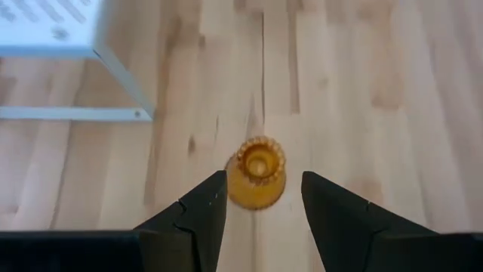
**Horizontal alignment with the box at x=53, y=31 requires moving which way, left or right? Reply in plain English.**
To grasp the box at x=53, y=31, the jaws have to slide left.

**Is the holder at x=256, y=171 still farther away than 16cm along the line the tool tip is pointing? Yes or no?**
No.

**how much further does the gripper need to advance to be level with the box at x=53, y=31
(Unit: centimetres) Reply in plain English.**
In the pointing direction, the distance still to close between the jaws and the box at x=53, y=31 is 8.7cm.

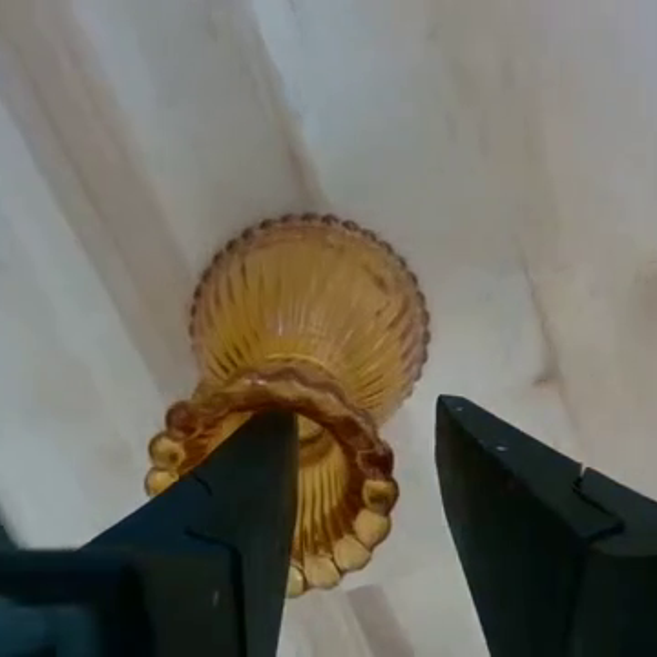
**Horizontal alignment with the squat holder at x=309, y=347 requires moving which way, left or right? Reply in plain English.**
To grasp the squat holder at x=309, y=347, the jaws have to slide left.

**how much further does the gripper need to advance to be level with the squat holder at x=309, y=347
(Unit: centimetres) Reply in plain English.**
In the pointing direction, the distance still to close between the jaws and the squat holder at x=309, y=347 is 1.8cm.

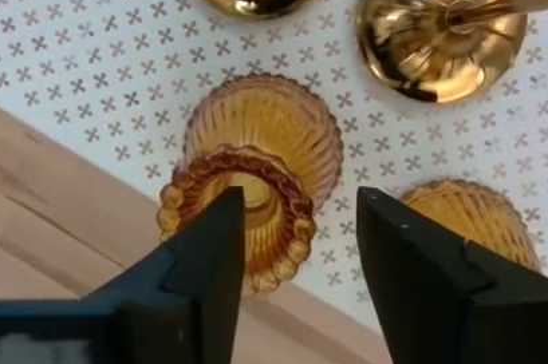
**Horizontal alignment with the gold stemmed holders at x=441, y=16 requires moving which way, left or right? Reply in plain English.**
To grasp the gold stemmed holders at x=441, y=16, the jaws have to slide right.

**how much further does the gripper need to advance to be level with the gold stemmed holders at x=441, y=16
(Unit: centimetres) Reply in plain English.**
In the pointing direction, the distance still to close between the jaws and the gold stemmed holders at x=441, y=16 is 7.1cm.

